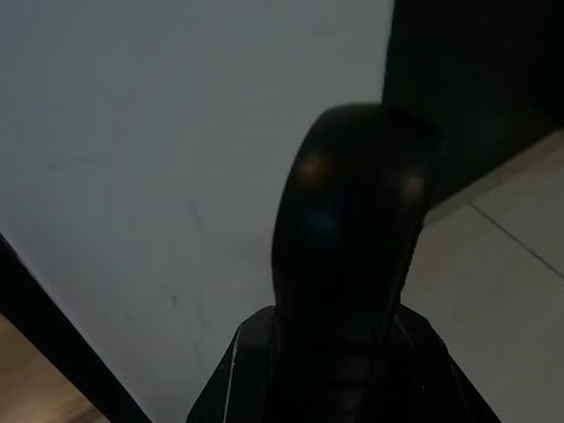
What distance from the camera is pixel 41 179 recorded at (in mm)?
306

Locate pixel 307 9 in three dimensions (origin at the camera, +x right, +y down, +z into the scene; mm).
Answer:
(17, -136, 340)

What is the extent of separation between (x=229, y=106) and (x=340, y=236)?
306 mm

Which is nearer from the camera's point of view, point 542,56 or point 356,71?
point 356,71

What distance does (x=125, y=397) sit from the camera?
51.0cm

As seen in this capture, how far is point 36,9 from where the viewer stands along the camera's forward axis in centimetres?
24.6

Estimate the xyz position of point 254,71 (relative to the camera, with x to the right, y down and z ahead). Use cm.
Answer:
(-1.9, -9.7, 34.7)

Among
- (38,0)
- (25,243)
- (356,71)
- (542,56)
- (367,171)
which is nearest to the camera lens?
(367,171)

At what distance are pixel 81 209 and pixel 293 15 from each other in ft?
0.634

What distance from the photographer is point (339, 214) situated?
0.062 metres

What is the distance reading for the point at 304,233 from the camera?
6.4cm

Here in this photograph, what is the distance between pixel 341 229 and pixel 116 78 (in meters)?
0.265

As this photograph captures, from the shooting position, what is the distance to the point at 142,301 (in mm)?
434

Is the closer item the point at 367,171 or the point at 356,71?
the point at 367,171

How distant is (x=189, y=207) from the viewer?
1.295 feet

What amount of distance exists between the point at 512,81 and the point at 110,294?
73.0 centimetres

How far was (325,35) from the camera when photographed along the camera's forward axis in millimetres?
364

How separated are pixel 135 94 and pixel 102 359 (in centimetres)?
26.4

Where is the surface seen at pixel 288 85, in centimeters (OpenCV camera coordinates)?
(0.5, -9.3, 37.4)

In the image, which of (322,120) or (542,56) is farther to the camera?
(542,56)

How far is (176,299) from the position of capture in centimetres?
45.9

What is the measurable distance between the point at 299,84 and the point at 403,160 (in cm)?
32.9

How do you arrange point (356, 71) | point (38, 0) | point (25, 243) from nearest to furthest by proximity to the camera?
point (38, 0) → point (25, 243) → point (356, 71)
